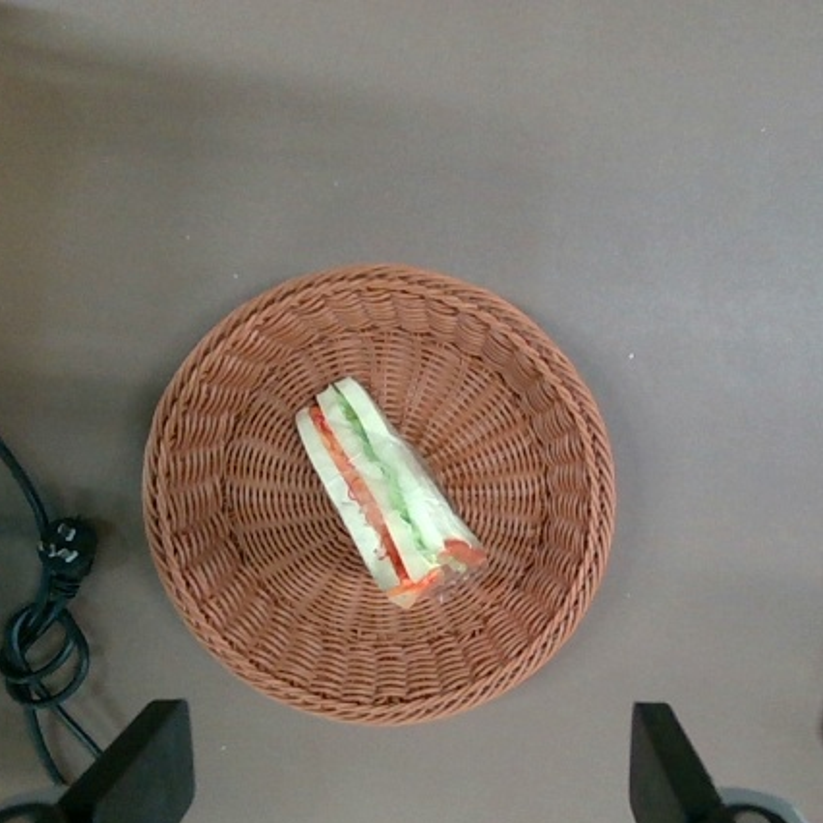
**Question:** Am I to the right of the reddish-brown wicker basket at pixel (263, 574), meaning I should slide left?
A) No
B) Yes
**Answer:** B) Yes

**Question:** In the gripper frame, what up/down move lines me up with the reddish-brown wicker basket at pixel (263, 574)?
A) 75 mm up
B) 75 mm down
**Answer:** B) 75 mm down

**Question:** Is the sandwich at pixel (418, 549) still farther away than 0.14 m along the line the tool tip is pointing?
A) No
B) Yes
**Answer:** B) Yes

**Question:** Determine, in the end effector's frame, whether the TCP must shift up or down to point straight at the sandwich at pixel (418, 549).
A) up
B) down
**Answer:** B) down

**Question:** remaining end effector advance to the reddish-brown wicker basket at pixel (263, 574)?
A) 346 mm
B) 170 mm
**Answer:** A) 346 mm

